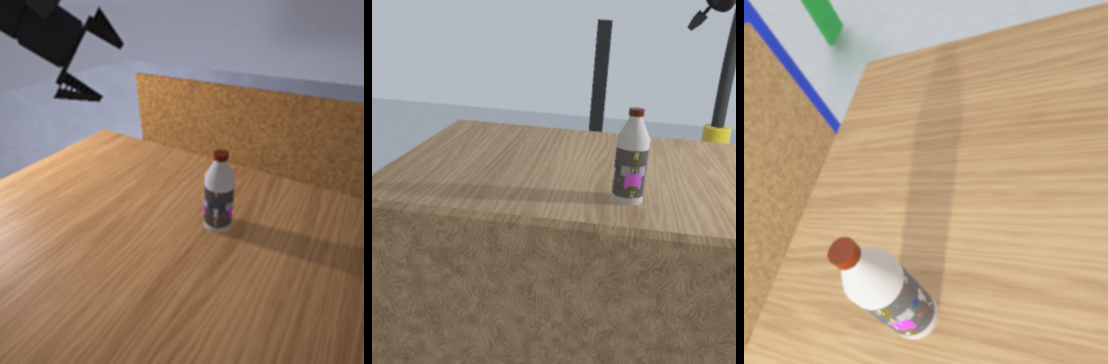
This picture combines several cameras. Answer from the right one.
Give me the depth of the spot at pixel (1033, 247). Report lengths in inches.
I'd say 19.1 in.
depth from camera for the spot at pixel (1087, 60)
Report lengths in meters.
Roughly 0.641 m.
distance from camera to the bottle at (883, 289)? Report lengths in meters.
About 0.359 m.
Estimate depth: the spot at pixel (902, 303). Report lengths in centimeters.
It's roughly 38.7 cm from the lens.
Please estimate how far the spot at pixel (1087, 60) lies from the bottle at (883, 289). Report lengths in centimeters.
About 47.7 cm, straight-line.
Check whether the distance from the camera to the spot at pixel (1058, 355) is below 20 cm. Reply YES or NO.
NO.
